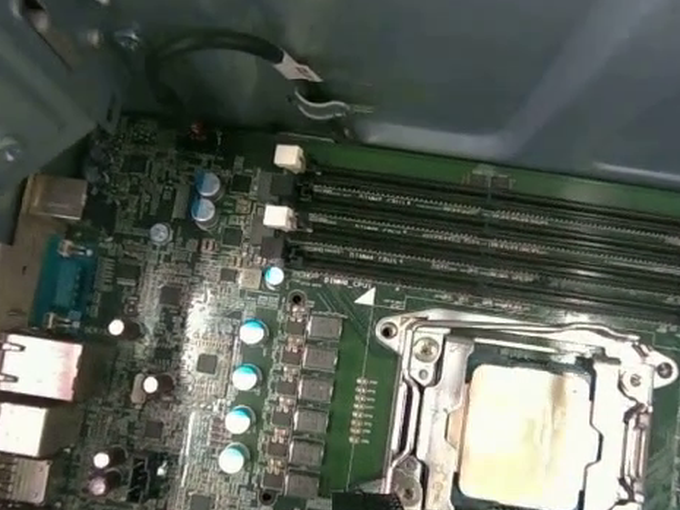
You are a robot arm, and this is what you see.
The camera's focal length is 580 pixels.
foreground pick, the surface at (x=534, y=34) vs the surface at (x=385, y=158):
the surface at (x=534, y=34)
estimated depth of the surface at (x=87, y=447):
19 centimetres
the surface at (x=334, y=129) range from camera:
21 centimetres
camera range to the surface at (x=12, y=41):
12 centimetres
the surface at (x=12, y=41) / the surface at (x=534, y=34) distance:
12 centimetres
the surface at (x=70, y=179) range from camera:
18 centimetres
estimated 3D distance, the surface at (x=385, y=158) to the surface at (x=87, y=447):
14 centimetres
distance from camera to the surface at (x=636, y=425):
19 centimetres
